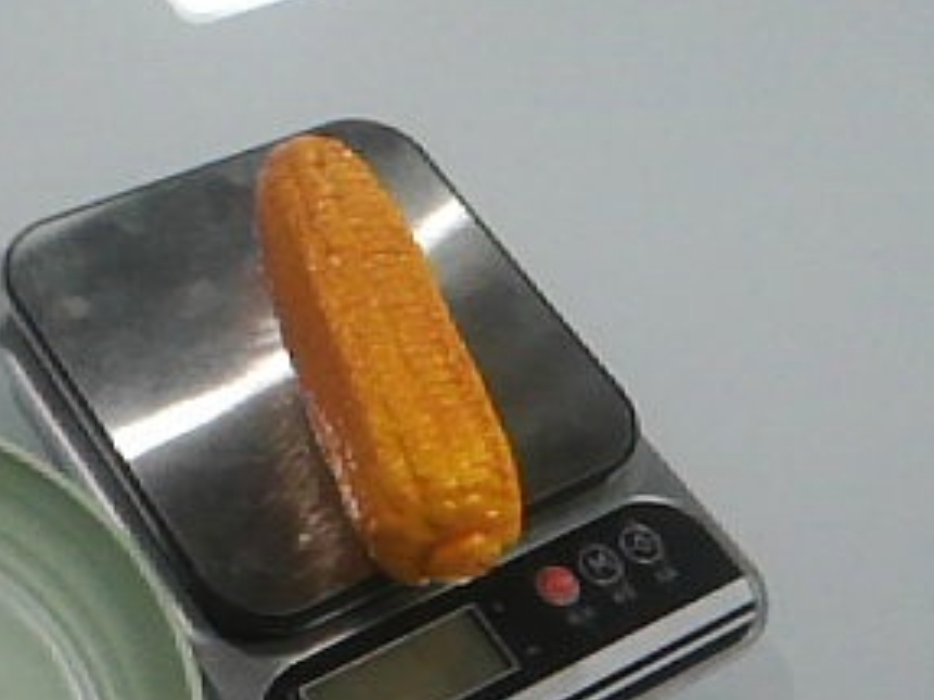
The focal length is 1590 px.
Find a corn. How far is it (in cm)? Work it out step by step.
Location: (408, 421)
Edges: (303, 390), (453, 327)
Apparent size = sqrt((453 - 303)**2 + (390 - 327)**2) = 163 px
Real size ~ 4.0 cm
Depth = focal length * real size / apparent size = 1590 * 4.0 / 163 = 39.0 cm
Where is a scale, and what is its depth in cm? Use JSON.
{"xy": [385, 698], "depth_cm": 39.5}
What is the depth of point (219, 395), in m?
0.422
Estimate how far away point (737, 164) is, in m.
0.558
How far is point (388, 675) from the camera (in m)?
0.398
